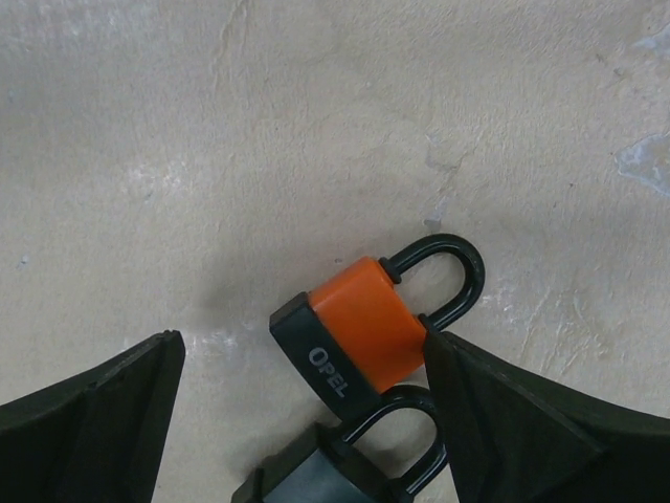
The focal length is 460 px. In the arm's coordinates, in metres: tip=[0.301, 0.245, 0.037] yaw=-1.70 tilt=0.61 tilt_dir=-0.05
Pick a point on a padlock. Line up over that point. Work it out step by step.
Padlock: pixel (349, 334)
Where the gripper would land: (304, 338)
Error right in the picture ≈ 0.015 m
Error up in the picture ≈ 0.001 m
Picture right, in the arm's axes = (cos(yaw), sin(yaw)) = (cos(-1.70), sin(-1.70)) = (-0.129, -0.992)
Picture up, in the arm's axes = (-sin(yaw), cos(yaw)) = (0.992, -0.129)
Move = error right × picture right + error up × picture up = 0.015 × (-0.129, -0.992) + 0.001 × (0.992, -0.129) = (-0.001, -0.015) m
Goal = tip + move = (0.301, 0.245) + (-0.001, -0.015) = (0.300, 0.230) m
Length of the move = √((-0.001)² + (-0.015)²) = 0.015 m
Lined up before the move (within 0.02 m)? 0.015 < 0.02, so yes
